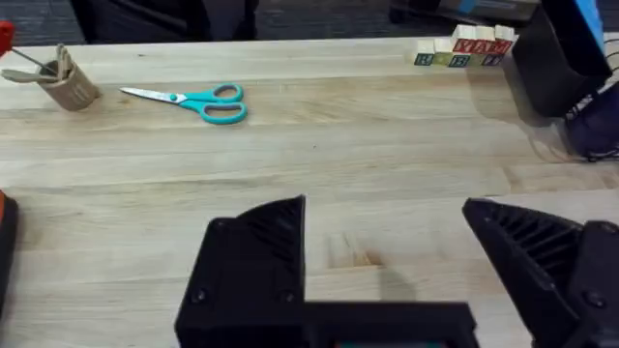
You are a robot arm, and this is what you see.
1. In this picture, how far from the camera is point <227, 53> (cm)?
61.8
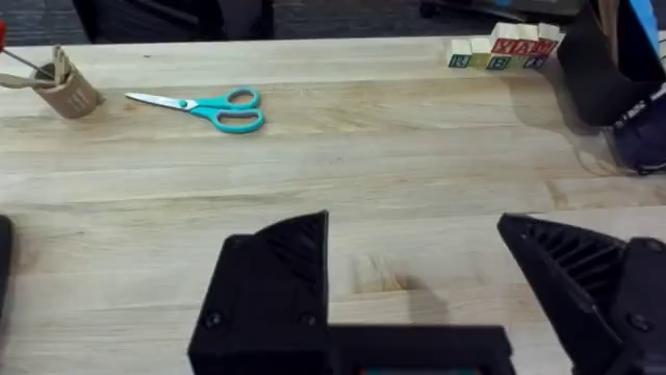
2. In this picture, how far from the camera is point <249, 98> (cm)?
56.7
